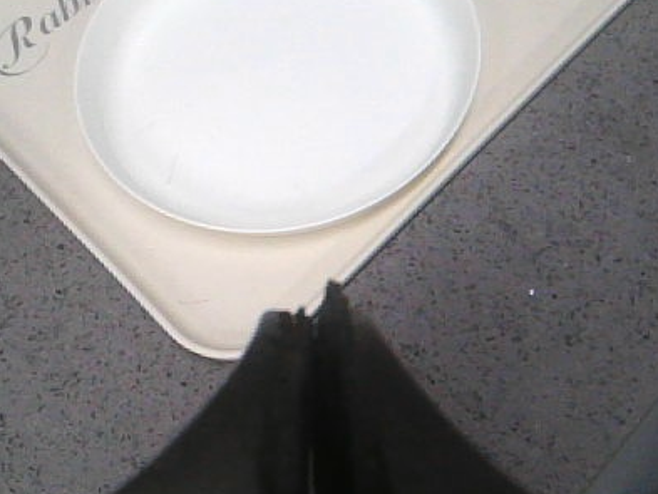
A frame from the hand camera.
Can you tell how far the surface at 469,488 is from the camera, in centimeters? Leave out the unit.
7.6
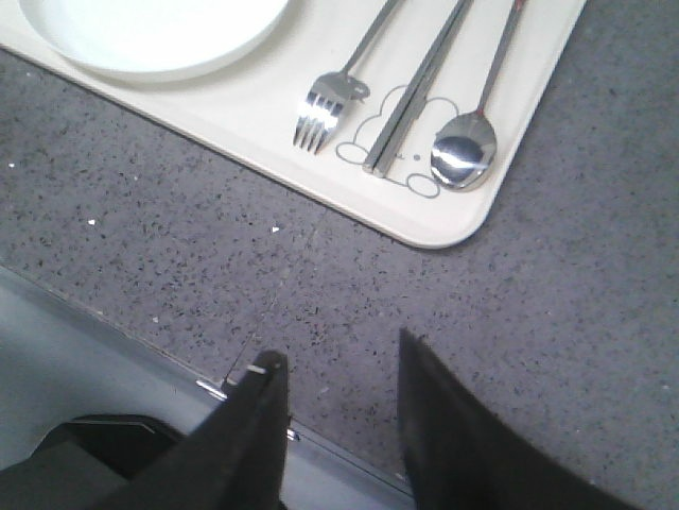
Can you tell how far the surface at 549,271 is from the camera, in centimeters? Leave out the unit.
28.9
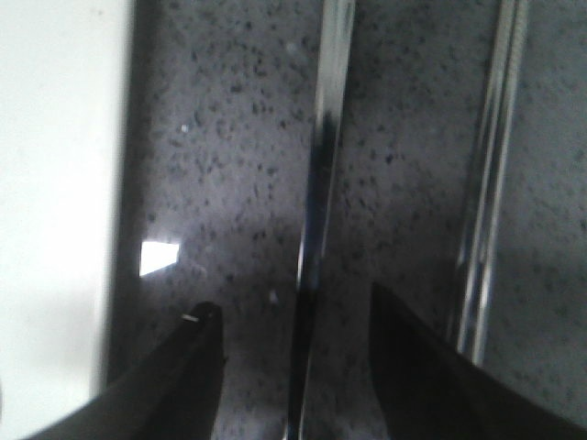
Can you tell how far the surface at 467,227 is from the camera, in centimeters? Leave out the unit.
13.4
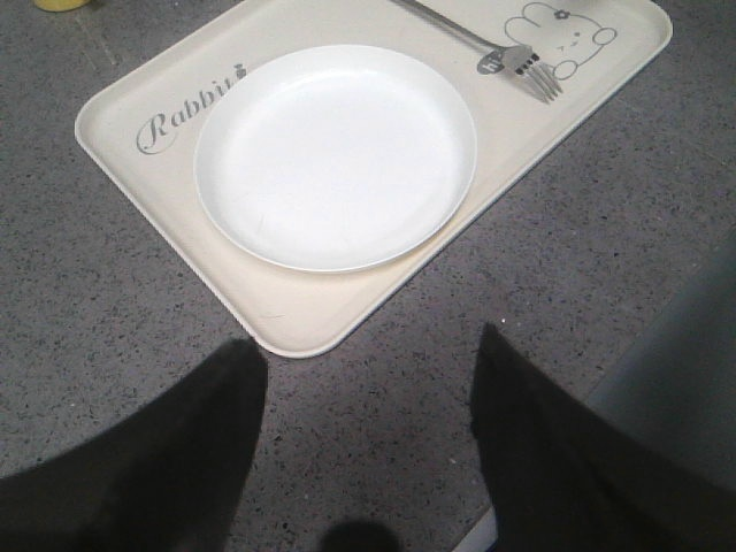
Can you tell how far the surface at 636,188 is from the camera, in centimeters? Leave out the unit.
36.1
